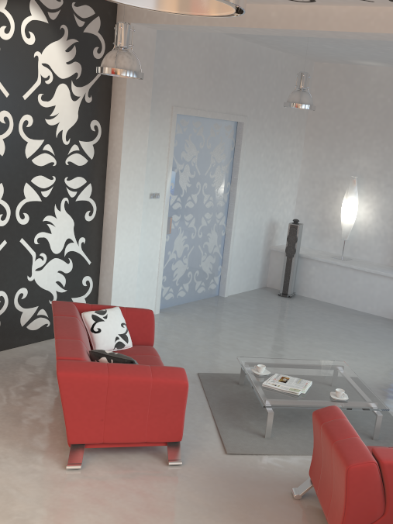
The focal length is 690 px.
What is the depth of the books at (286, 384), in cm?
601.0
